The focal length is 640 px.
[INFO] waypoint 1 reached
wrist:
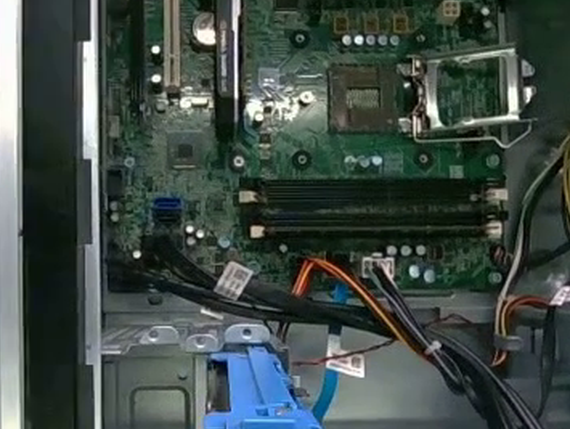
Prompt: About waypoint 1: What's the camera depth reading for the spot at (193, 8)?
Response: 400 mm

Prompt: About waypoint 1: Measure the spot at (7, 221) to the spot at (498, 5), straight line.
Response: 341 mm

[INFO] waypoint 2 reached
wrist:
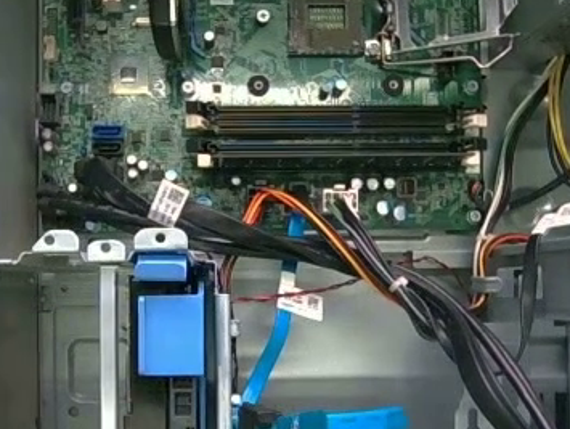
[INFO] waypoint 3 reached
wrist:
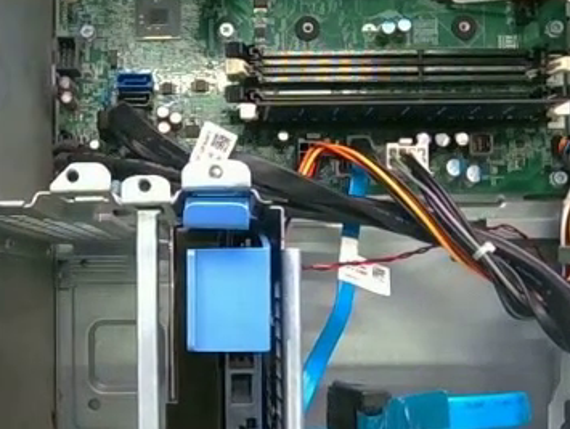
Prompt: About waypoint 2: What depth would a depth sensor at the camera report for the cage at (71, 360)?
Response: 348 mm

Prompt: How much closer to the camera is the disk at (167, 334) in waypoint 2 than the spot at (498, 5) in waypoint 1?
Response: 224 mm

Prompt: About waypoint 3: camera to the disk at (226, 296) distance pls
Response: 161 mm

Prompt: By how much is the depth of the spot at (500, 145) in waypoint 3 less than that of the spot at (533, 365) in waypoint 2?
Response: 53 mm

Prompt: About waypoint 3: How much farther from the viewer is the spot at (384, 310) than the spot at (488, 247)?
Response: 68 mm

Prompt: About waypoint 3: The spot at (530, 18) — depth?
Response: 327 mm

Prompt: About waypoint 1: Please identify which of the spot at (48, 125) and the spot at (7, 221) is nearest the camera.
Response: the spot at (48, 125)

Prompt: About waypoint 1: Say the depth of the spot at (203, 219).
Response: 391 mm

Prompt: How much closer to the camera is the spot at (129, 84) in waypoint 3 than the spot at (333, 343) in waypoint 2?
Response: 68 mm

